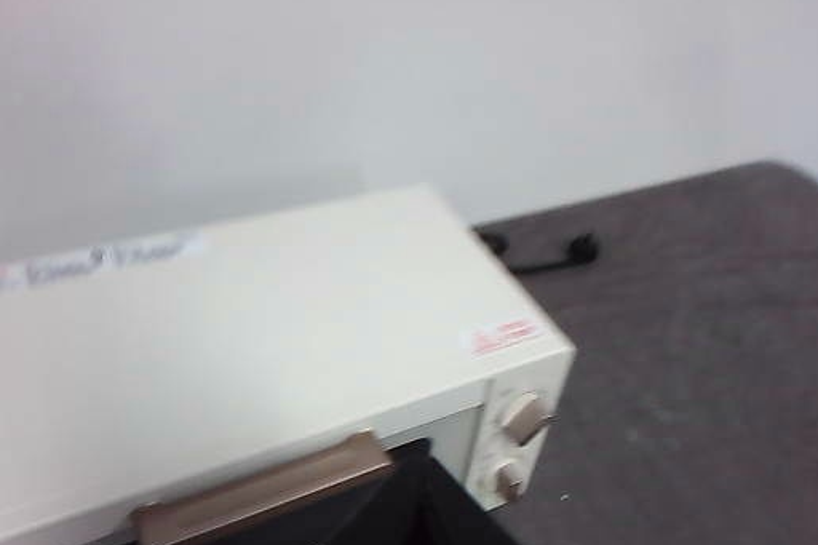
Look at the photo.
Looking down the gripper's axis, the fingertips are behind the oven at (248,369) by 28.5 cm.
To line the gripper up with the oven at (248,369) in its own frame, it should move 10.1 cm to the left and 9.6 cm down.
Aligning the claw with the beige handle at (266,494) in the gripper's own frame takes 8.3 cm to the left and 14.2 cm down.
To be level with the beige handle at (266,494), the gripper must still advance 22.6 cm.
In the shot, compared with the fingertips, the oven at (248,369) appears higher.
